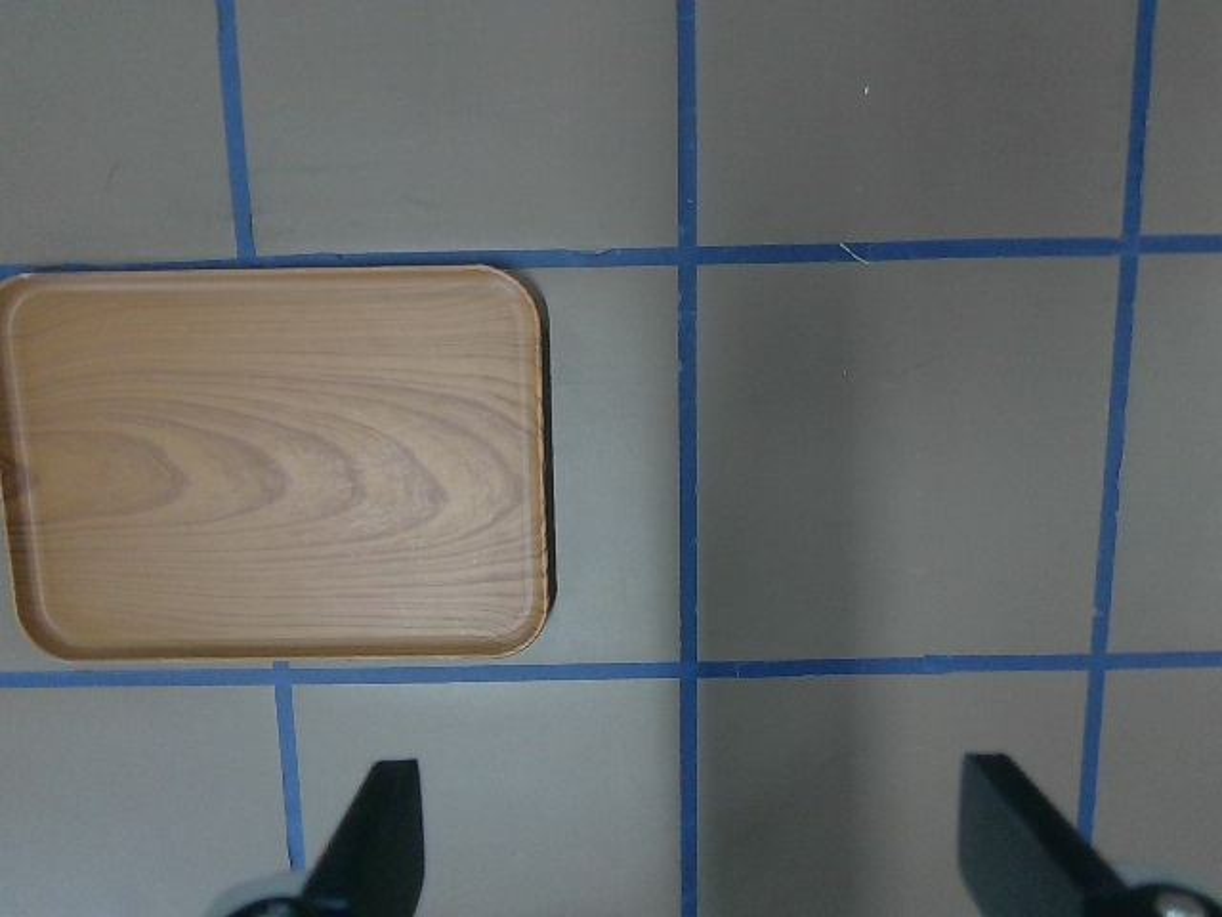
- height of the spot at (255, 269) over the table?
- about 0.0 cm
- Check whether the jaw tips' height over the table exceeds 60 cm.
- no
